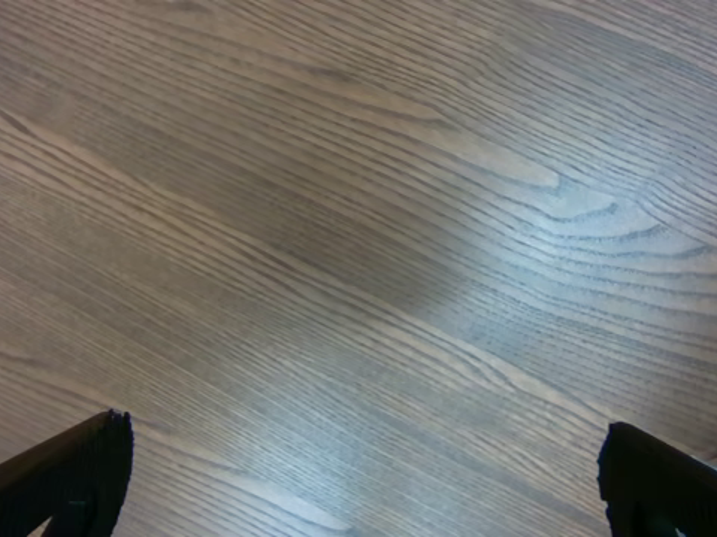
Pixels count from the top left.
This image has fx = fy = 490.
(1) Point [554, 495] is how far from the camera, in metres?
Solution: ~0.331 metres.
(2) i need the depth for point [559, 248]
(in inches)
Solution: ~12.2 inches.
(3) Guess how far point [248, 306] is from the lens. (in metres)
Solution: ~0.341 metres.
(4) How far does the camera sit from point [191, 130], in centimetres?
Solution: ~33.0 centimetres.
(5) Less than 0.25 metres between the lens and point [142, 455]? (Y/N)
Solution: N.
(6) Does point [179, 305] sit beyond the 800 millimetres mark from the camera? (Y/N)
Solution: N.
